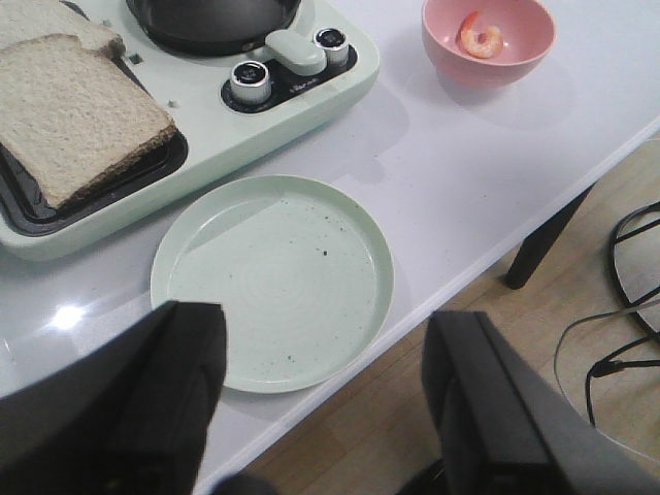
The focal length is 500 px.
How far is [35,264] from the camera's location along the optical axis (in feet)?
1.329

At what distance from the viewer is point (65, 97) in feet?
1.274

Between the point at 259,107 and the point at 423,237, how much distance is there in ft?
0.583

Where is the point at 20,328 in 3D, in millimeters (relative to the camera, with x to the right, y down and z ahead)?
(-230, 77, 377)

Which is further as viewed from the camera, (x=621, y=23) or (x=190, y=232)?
(x=621, y=23)

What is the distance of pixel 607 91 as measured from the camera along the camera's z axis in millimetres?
547

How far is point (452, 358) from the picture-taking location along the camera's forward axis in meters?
0.094

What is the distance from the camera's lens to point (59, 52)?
406 mm

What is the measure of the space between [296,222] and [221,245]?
66 mm

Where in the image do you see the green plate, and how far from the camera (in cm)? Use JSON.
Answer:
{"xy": [273, 279], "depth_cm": 40.2}

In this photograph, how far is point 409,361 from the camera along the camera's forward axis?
116.4 cm

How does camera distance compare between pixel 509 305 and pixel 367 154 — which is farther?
pixel 509 305

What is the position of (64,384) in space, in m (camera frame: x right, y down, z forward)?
(-0.041, 0.024, 0.078)

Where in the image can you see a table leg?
(547, 231)

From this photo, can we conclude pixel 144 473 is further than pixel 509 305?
No

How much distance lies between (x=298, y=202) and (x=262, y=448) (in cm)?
19.7

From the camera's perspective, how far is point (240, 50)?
0.460 meters

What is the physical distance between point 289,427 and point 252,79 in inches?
10.69

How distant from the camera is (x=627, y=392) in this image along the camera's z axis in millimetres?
1144
